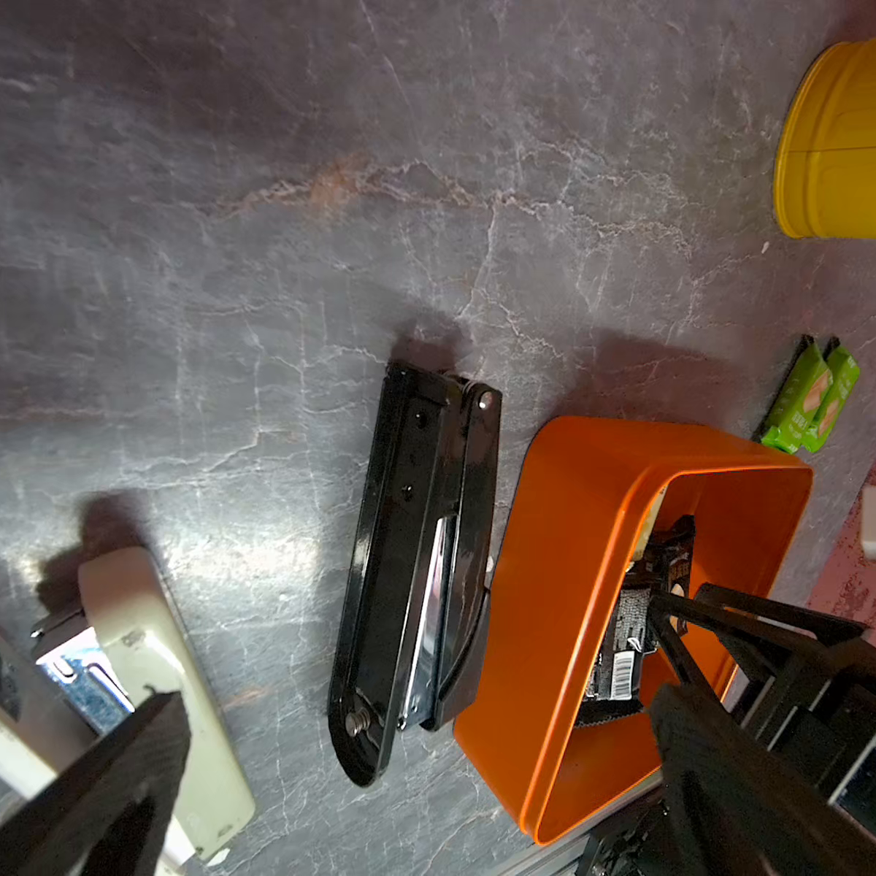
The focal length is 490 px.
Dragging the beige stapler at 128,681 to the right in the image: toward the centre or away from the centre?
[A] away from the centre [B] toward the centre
[B]
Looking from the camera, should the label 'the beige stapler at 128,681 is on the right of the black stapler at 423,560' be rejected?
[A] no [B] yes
[B]
